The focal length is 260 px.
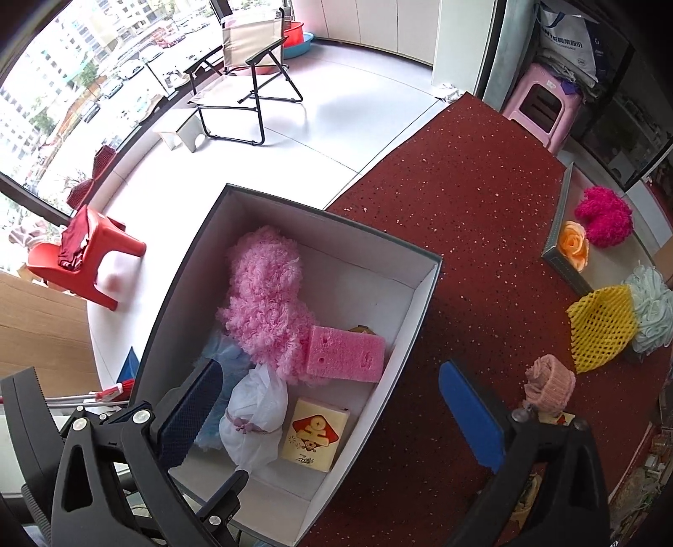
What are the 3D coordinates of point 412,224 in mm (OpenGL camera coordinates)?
(97, 74, -287)

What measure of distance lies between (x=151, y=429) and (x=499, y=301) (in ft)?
1.039

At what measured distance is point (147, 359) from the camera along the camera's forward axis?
188 mm

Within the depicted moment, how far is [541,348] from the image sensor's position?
0.227 meters

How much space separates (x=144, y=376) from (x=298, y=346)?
15.5 centimetres

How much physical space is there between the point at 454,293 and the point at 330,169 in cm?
87.9

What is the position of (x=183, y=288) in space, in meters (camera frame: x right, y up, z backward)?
(-0.135, -0.001, -0.211)

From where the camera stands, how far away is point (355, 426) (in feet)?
0.778

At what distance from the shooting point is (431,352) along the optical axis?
25.0 cm

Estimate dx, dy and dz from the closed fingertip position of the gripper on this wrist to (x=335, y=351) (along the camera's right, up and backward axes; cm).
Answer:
(0.3, -1.8, -8.7)

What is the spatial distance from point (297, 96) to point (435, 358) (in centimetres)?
143.2

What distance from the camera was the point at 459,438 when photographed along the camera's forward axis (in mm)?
221

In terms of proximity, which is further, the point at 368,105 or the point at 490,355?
the point at 368,105

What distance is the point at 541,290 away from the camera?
243 millimetres

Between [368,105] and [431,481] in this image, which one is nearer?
[431,481]

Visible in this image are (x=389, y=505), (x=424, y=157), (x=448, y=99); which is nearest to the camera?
(x=389, y=505)

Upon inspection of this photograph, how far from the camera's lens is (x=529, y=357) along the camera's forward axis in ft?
0.748

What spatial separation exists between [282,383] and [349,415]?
7.3cm

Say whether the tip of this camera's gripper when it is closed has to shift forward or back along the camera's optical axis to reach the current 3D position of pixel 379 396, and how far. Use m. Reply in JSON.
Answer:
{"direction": "forward", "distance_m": 0.057}

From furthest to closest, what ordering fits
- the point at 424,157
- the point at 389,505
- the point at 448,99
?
the point at 448,99, the point at 424,157, the point at 389,505

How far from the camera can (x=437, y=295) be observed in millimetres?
264

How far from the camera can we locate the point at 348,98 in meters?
1.078

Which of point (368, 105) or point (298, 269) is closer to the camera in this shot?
point (298, 269)

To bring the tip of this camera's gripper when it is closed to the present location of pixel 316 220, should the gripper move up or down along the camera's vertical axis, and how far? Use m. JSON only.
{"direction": "up", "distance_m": 0.092}

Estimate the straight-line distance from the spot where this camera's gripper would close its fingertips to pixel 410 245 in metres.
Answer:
0.102

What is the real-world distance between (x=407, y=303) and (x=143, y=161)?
1837mm

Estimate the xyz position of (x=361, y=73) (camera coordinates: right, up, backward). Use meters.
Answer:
(0.181, 1.252, -1.128)
